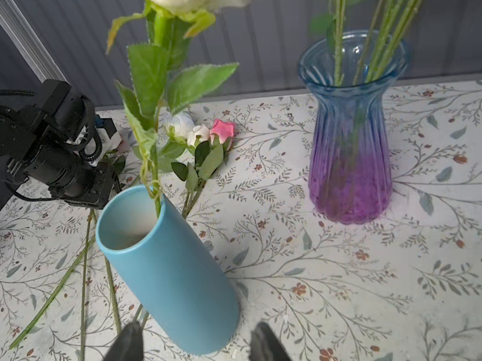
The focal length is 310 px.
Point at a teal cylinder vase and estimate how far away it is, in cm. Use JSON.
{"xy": [156, 252], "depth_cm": 25.6}
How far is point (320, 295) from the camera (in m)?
0.379
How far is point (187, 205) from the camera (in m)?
0.545
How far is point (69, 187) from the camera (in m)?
0.448
